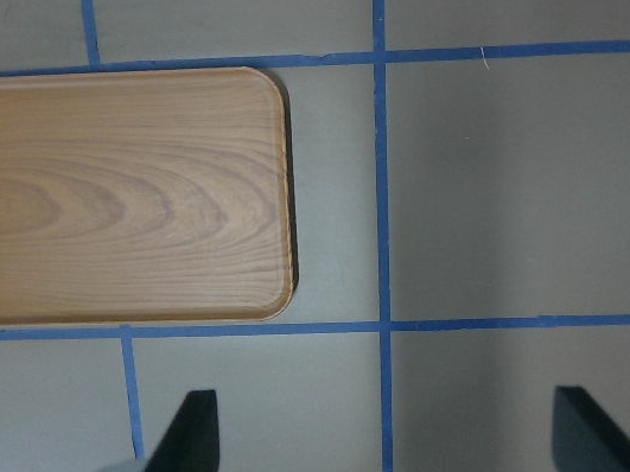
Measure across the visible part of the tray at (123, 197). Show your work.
Real size ≈ 22.5 cm
Edges: (121, 73), (126, 321)
Apparent size = √((126 - 121)² + (321 - 73)²) = 248 px
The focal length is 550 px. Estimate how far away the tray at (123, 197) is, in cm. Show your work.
Depth = focal length × real size / apparent size = 550 × 22.5 / 248 = 49.9 cm
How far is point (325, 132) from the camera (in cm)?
47.4
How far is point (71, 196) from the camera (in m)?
0.490
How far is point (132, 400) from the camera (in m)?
0.528
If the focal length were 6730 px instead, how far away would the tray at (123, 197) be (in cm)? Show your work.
Depth = focal length × real size / apparent size = 6730 × 22.5 / 248 = 610.6 cm
